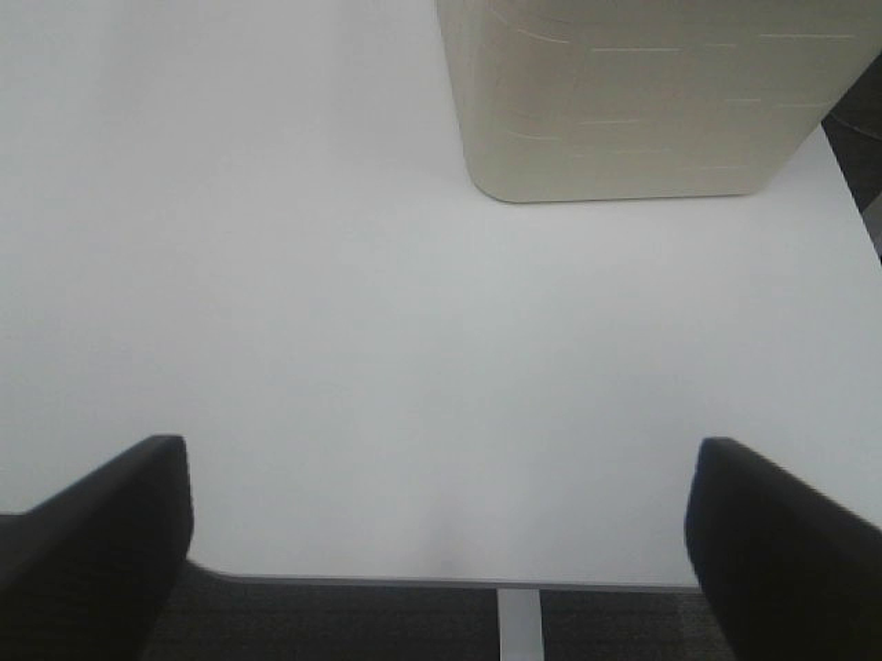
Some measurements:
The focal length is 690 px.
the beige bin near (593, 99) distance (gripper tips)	30 cm
